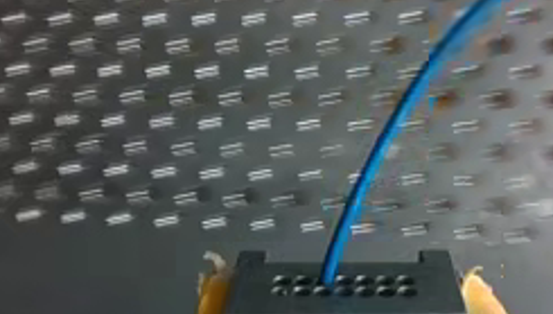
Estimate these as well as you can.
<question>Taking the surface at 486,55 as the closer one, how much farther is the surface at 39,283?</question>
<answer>4.4 cm.</answer>
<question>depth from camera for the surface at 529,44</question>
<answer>24.4 cm.</answer>
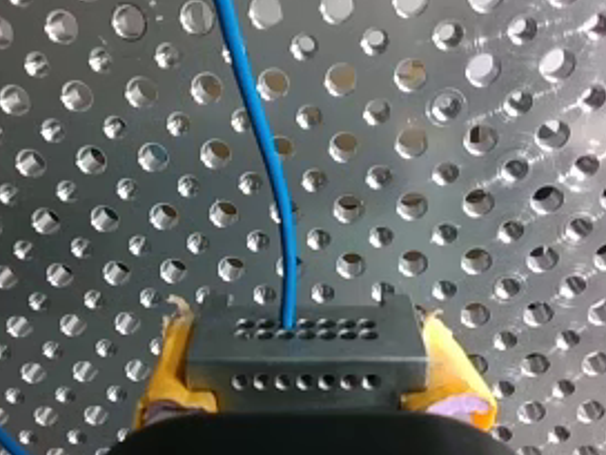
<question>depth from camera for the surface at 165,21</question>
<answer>19.4 cm.</answer>
